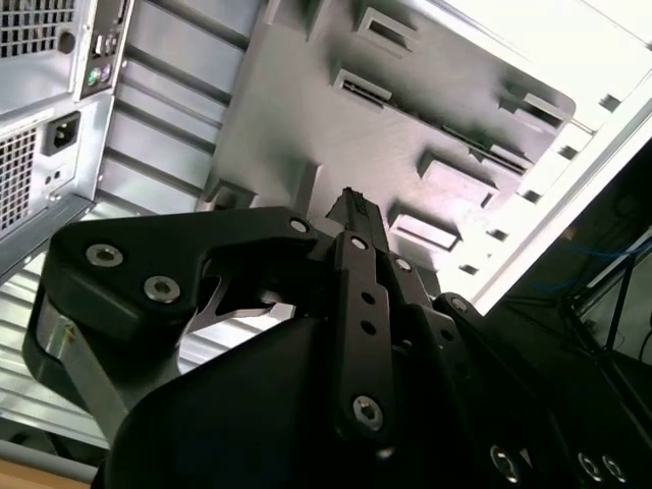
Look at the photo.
Let me know the depth of the spot at [635, 228]. (in centimetres)
Approx. 115.5 cm.
depth of the spot at [193, 131]
(in centimetres)
Approx. 29.9 cm.
does the camera sit more than 20 cm from the spot at [225, 344]
Yes.
is the spot at [67, 68] nearer to camera compared to the spot at [471, 66]
Yes.
distance camera the spot at [233, 94]
(in centimetres)
Approx. 27.8 cm.
what is distance between the spot at [67, 68] and the spot at [471, 66]
(in centimetres)
Approx. 23.8 cm.
please estimate depth for the spot at [397, 295]
(in centimetres)
Approx. 11.4 cm.
Distance between the spot at [233, 94] and the spot at [225, 344] please
(in centimetres)
Approx. 25.1 cm.
